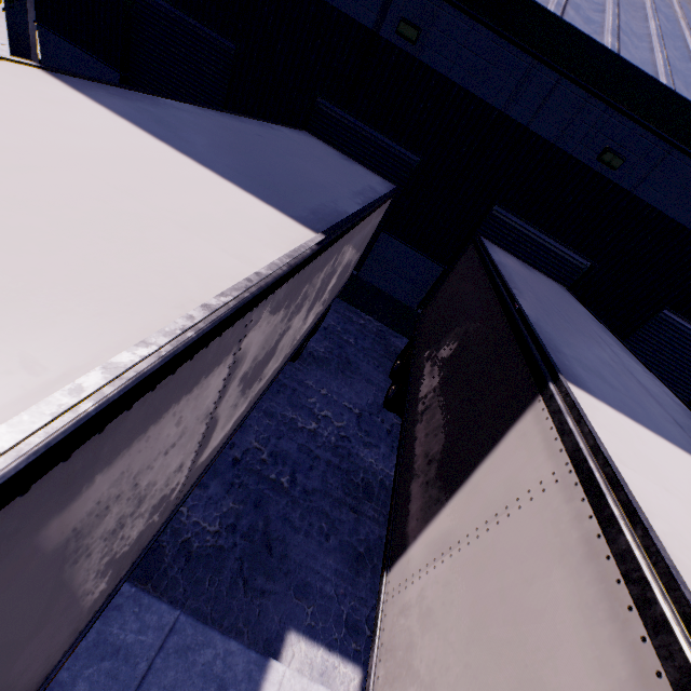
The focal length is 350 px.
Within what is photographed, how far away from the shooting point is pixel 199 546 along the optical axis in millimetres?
4480

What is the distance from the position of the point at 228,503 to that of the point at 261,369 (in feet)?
8.46

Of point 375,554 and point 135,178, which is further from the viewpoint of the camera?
point 375,554

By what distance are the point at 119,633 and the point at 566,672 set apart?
3736 mm

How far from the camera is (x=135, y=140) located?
8.42ft

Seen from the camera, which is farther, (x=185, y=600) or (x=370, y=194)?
(x=370, y=194)

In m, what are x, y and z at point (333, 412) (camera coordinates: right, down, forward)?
(-0.27, 1.45, 7.44)

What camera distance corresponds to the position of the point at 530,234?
343 inches

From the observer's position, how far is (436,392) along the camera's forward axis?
5414 millimetres

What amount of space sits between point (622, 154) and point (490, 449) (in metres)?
7.80

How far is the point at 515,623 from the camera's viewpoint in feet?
6.86

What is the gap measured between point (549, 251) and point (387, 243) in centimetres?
412

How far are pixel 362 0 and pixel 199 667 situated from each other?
11.0 m

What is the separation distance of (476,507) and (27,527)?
301cm

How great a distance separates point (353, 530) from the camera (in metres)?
5.64

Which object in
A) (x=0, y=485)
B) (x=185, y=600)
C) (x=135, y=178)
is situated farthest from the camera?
(x=185, y=600)

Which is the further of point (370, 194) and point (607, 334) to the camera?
point (607, 334)

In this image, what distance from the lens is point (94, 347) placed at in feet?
3.48

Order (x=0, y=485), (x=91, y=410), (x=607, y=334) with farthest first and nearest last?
(x=607, y=334)
(x=91, y=410)
(x=0, y=485)

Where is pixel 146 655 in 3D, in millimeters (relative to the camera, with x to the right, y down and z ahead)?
(-1860, 2899, 3227)

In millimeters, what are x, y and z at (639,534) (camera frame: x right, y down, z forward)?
(1504, 969, 1767)

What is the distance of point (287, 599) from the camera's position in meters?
4.50

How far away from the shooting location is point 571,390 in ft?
9.37
